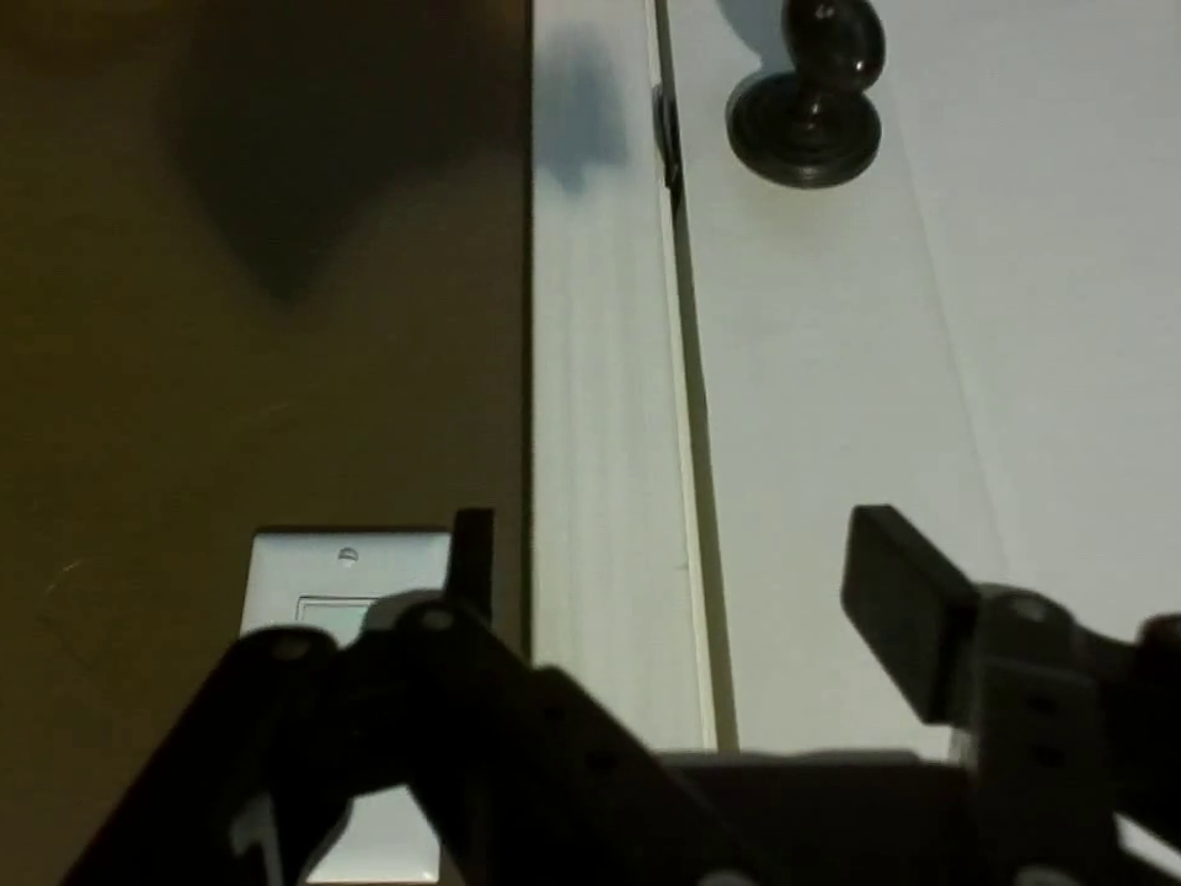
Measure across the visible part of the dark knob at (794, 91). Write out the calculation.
Actual size ≈ 5.7 cm
Opposite edges: (737, 89), (863, 95)
Apparent size = √((863 - 737)² + (95 - 89)²) = 126 px
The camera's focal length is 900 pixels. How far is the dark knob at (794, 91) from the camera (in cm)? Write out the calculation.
Depth = focal length · actual size / apparent size = 900 · 5.7 / 126 = 40.7 cm
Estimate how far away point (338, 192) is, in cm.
41.7
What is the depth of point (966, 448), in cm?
34.9
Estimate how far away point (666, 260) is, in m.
0.394
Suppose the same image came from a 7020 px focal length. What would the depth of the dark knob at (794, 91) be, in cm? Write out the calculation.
Depth = focal length · actual size / apparent size = 7020 · 5.7 / 126 = 317.6 cm
